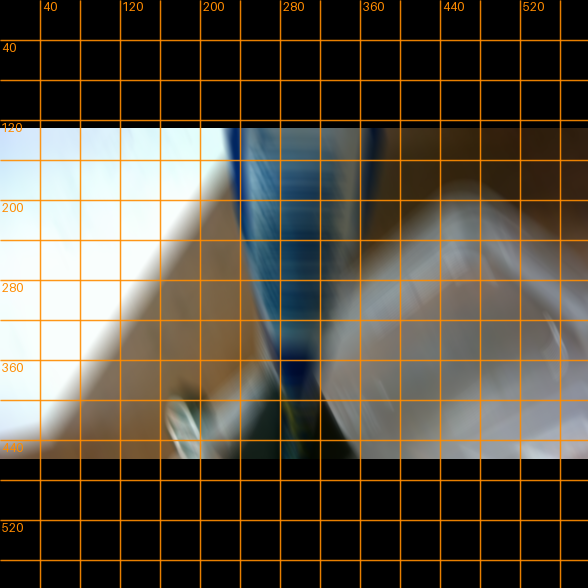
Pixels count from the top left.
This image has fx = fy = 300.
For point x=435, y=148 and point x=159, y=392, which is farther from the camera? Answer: The more distant is point x=159, y=392.
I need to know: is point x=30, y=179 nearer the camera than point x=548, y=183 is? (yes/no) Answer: No
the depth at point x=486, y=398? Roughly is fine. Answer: The camera is 24 cm from point x=486, y=398.
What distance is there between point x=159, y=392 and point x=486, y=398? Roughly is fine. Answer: Close to 46 cm.
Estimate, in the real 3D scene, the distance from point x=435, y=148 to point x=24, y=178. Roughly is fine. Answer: Roughly 43 cm in a straight line.
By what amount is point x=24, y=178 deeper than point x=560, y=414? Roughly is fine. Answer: It's 11 cm farther away.
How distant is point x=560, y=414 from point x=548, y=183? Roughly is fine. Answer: That's roughly 17 cm.
